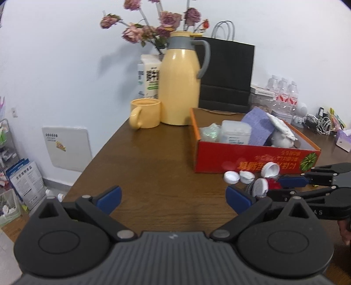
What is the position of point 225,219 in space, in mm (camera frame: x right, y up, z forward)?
(78, -110, 221)

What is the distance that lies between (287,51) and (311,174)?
2.452 feet

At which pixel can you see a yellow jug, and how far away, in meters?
[181,88], 0.483 meters

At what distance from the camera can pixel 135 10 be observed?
562 millimetres

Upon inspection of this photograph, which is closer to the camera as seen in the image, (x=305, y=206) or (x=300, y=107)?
(x=305, y=206)

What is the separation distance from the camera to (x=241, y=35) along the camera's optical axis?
583 millimetres

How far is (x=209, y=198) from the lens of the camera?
26.1cm

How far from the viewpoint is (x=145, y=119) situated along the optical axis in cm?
49.2

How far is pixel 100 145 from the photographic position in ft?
2.994

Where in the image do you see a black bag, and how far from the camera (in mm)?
[226,72], 583 mm

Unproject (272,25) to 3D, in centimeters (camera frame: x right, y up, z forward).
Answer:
(47.7, 59.0, 52.8)

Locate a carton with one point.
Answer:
[149, 76]

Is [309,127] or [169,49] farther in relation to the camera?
[309,127]

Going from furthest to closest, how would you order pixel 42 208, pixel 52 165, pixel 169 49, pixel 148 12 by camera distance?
pixel 52 165
pixel 148 12
pixel 169 49
pixel 42 208

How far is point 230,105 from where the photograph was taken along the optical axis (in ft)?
2.080

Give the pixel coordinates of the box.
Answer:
[241, 162]

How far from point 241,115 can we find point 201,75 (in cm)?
17.7

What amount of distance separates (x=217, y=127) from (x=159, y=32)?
37.7 cm

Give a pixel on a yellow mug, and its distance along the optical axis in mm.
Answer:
(146, 116), 489 mm

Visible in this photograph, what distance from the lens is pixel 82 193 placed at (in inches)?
9.75

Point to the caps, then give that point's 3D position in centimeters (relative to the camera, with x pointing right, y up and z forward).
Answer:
(232,176), at (11.0, -5.8, 29.7)

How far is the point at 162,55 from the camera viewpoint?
55.9 centimetres

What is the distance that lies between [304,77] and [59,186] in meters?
1.898
